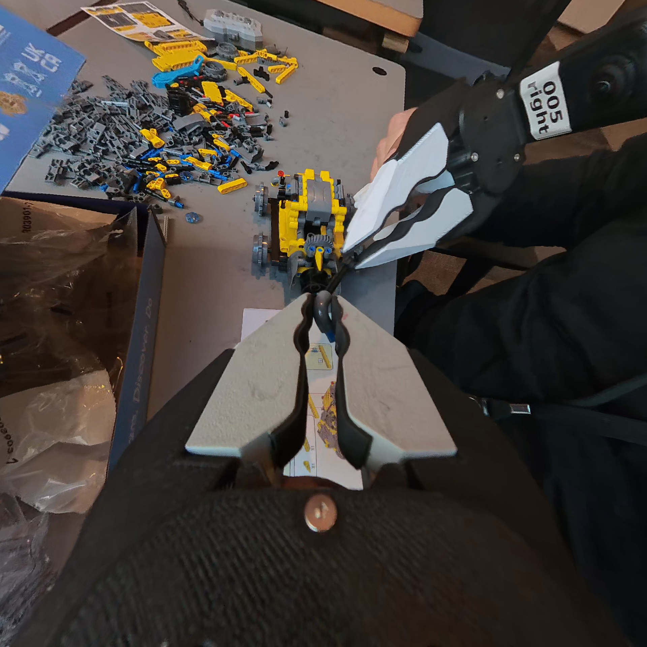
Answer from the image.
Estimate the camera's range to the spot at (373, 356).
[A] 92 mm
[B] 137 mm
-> [A]
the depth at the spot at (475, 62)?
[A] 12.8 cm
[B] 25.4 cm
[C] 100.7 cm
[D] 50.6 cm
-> [C]
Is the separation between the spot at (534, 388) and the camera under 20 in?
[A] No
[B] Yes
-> [B]
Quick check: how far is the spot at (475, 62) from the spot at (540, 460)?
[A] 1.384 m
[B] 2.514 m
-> [A]
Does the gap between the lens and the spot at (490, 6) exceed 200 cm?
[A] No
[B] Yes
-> [A]
